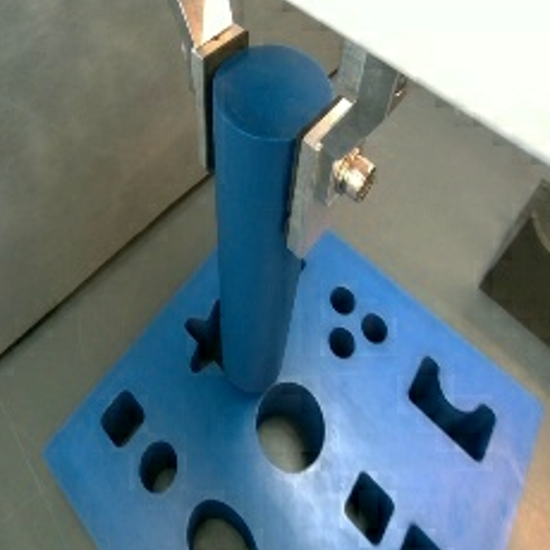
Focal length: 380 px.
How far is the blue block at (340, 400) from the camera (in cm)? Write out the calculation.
Real size ≈ 29.5 cm
Edge pixels: (87, 400), (536, 400)
Size in pixels = 536 - 87 = 449 px
Distance = focal length * real size / size in pixels = 380 * 29.5 / 449 = 25.0 cm
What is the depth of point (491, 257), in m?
0.363
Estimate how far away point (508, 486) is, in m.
0.221
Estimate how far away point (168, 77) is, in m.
0.369
